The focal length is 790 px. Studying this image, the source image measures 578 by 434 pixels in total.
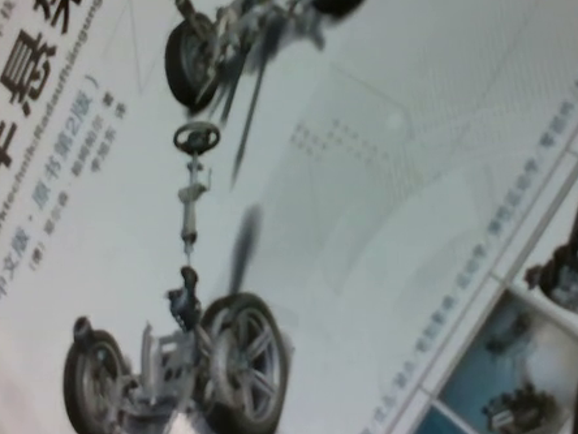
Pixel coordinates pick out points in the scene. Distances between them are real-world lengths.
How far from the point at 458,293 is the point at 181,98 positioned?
0.15 meters

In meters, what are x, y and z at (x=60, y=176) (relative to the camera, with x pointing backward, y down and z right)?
(-0.388, -0.019, -0.110)

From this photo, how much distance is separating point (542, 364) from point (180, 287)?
0.522 ft

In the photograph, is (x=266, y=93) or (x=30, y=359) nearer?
(x=266, y=93)

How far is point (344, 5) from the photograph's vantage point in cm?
28.7

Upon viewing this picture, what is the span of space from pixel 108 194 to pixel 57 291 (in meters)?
0.06

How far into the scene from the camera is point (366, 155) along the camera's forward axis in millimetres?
275

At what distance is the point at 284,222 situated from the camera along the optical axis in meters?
0.30

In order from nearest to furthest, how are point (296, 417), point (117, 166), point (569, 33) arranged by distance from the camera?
point (569, 33)
point (296, 417)
point (117, 166)

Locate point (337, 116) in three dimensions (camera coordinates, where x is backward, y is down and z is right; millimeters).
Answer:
(-285, -36, 18)

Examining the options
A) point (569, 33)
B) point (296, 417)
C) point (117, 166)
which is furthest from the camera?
point (117, 166)

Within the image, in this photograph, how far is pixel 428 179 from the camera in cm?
25.7

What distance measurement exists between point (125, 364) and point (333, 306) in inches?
4.68

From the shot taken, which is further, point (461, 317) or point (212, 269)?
point (212, 269)

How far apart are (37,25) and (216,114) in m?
0.14

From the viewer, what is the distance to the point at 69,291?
37.8 centimetres

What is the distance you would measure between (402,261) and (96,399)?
0.17m

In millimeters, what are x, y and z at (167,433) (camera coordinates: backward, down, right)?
(-332, 90, -51)

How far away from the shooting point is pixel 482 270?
24.2 centimetres

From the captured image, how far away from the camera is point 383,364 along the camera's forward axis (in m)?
0.26

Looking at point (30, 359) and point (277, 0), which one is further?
point (30, 359)

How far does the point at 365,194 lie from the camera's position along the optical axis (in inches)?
10.77

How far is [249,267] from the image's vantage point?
0.31 metres
